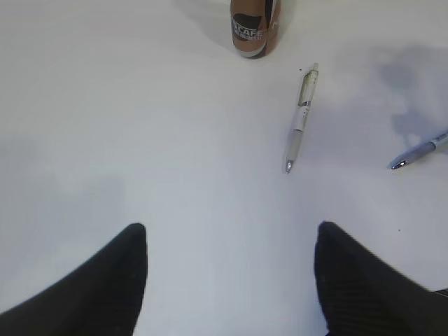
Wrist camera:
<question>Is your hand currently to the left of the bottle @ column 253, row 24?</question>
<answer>yep</answer>
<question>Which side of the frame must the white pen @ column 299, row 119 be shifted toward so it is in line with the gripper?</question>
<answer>left</answer>
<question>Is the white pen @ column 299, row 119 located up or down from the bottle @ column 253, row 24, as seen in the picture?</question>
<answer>down</answer>
